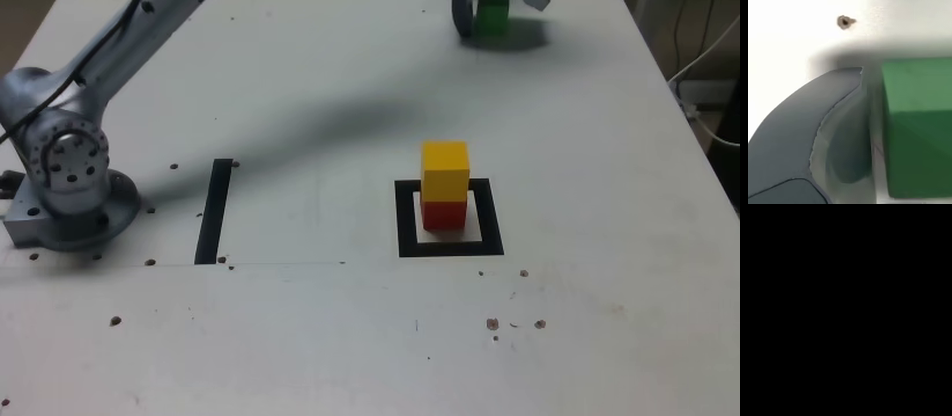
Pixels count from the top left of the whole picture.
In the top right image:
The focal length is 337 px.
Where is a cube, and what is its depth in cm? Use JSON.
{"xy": [943, 126], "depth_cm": 11.1}
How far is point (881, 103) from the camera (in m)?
0.150
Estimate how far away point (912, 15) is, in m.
0.130
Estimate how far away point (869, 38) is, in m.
0.135
